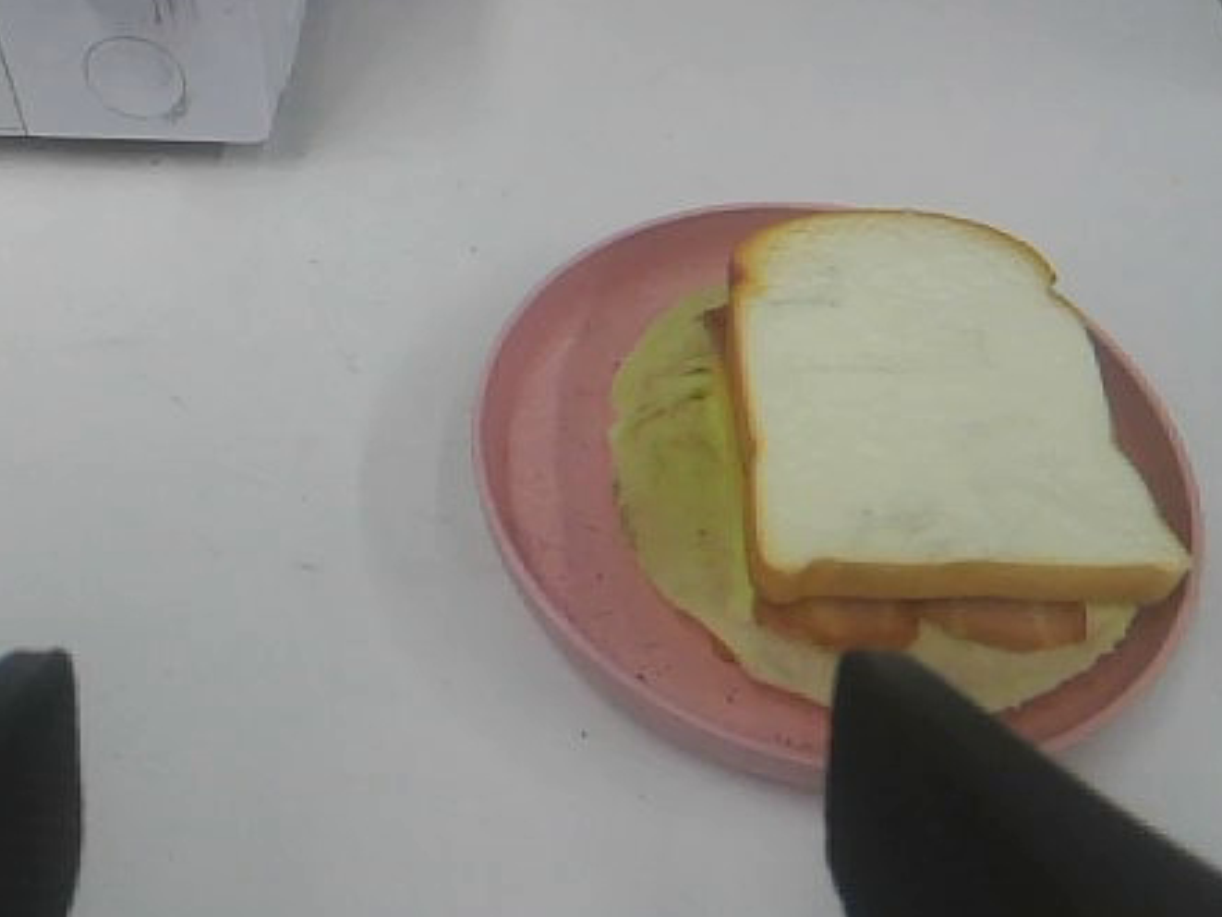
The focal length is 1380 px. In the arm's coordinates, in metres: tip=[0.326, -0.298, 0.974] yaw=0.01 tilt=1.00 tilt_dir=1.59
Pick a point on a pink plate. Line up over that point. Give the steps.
Pink plate: pixel (527, 472)
Going straight down, the gripper lands: below the image
Error right in the image: about 0.030 m
Error up in the image: about 0.193 m
Image right, in the arm's axes = (cos(yaw), sin(yaw)) = (cos(0.01), sin(0.01)) = (1.000, 0.010)
Image up, in the arm's axes = (-sin(yaw), cos(yaw)) = (-0.010, 1.000)
Move = error right * image right + error up * image up = 0.030 * (1.000, 0.010) + 0.193 * (-0.010, 1.000) = (0.028, 0.193) m
Goal = tip + move = (0.326, -0.298) + (0.028, 0.193) = (0.354, -0.105) m
Distance to move = sqrt(0.028^2 + 0.193^2) = 0.195 m
Lined up already (within 0.02 m)? 0.195 >= 0.02, so no
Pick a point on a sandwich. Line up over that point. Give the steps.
Sandwich: pixel (943, 428)
Going straight down, the gripper lands: below the image
Error right in the image: about 0.141 m
Error up in the image: about 0.172 m
Image right, in the arm's axes = (cos(yaw), sin(yaw)) = (cos(0.01), sin(0.01)) = (1.000, 0.010)
Image up, in the arm's axes = (-sin(yaw), cos(yaw)) = (-0.010, 1.000)
Move = error right * image right + error up * image up = 0.141 * (1.000, 0.010) + 0.172 * (-0.010, 1.000) = (0.139, 0.173) m
Goal = tip + move = (0.326, -0.298) + (0.139, 0.173) = (0.465, -0.125) m
Distance to move = sqrt(0.139^2 + 0.173^2) = 0.222 m
Lined up already (within 0.02 m)? 0.222 >= 0.02, so no
